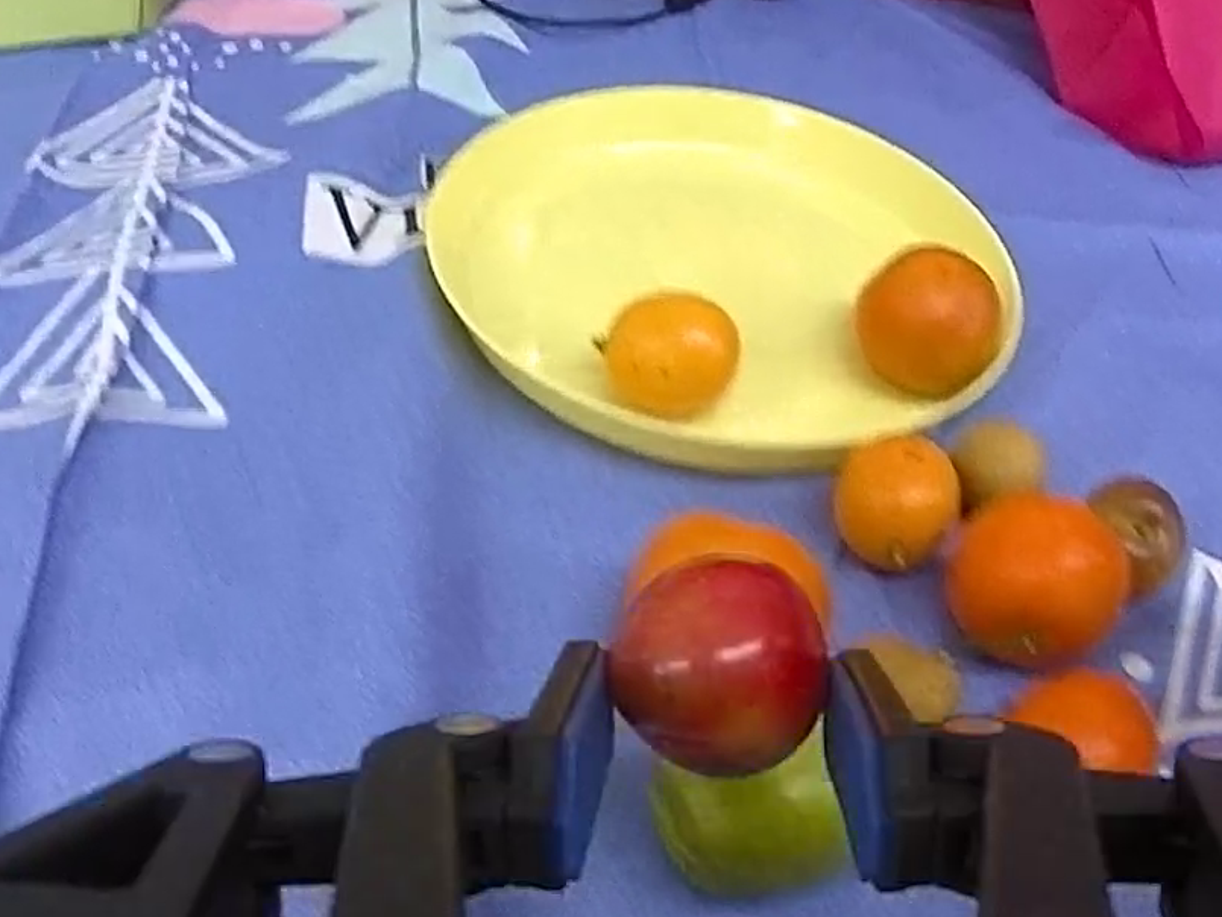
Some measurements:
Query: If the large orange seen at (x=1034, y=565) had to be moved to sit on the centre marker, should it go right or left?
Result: Left.
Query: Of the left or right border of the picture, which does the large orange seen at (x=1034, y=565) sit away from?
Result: Left.
